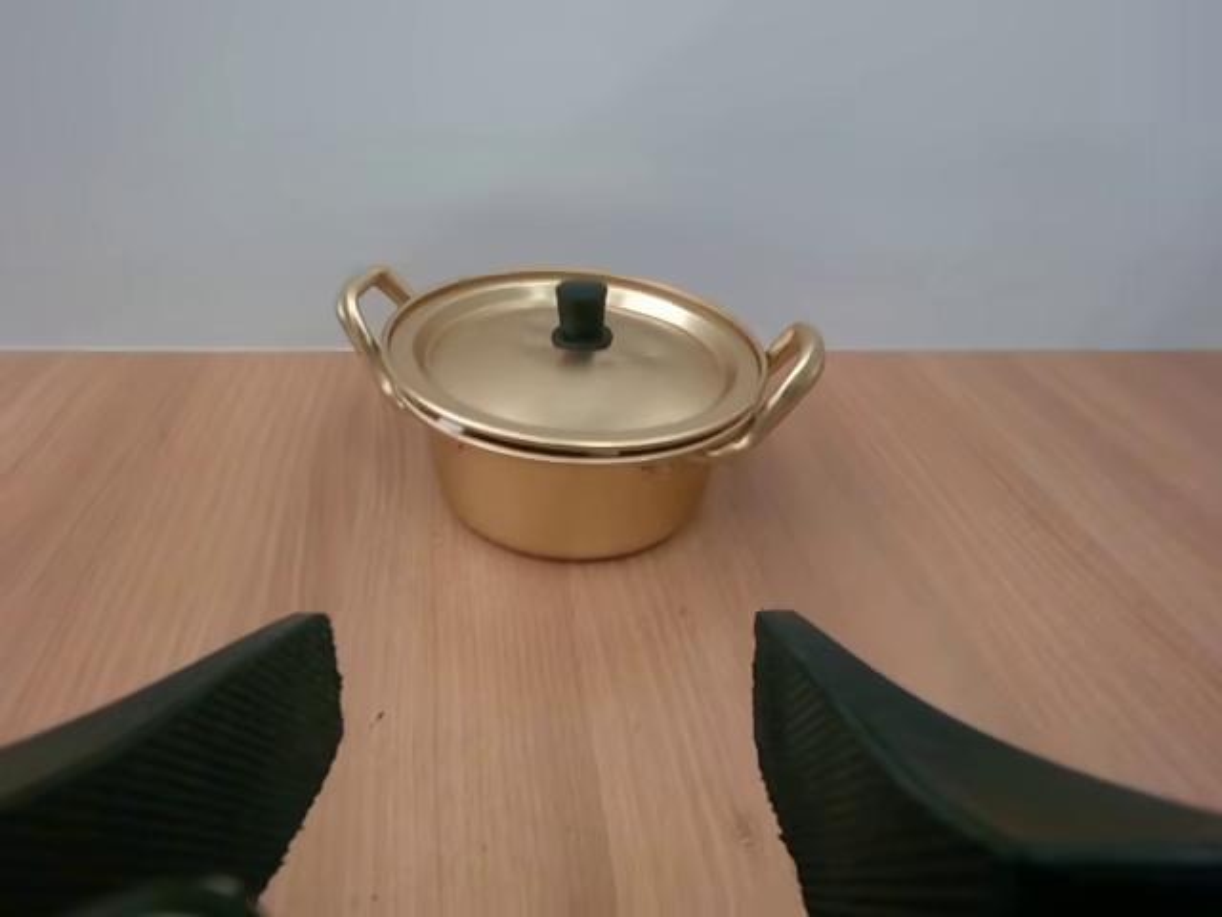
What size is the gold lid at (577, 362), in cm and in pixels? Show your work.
Real span ≈ 16.4 cm
Edge pixels: (383, 345), (762, 380)
Apparent span = √((762 - 383)² + (380 - 345)²) = 381 px
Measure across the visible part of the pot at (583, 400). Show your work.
Real span ≈ 12.3 cm
Edge pixels: (576, 559), (582, 274)
Apparent span = √((582 - 576)² + (559 - 274)²) = 285 px
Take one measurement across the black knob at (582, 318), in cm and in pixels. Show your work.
Real span ≈ 3.0 cm
Edge pixels: (582, 279), (582, 350)
Apparent span = 350 - 279 = 71 px
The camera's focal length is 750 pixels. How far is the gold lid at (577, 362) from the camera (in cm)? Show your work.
Depth = focal length · real span / apparent span = 750 · 16.4 / 381 = 32.3 cm
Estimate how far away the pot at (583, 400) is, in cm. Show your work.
Depth = focal length · real span / apparent span = 750 · 12.3 / 285 = 32.4 cm
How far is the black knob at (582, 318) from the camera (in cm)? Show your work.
Depth = focal length · real span / apparent span = 750 · 3.0 / 71 = 31.7 cm
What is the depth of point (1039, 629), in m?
0.316
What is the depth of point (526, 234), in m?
0.437
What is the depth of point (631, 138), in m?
0.417
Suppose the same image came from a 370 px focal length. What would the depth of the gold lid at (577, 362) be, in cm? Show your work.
Depth = focal length · real span / apparent span = 370 · 16.4 / 381 = 15.9 cm
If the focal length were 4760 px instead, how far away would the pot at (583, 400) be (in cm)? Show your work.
Depth = focal length · real span / apparent span = 4760 · 12.3 / 285 = 205.4 cm
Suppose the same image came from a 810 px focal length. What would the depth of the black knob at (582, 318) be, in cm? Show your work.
Depth = focal length · real span / apparent span = 810 · 3.0 / 71 = 34.2 cm
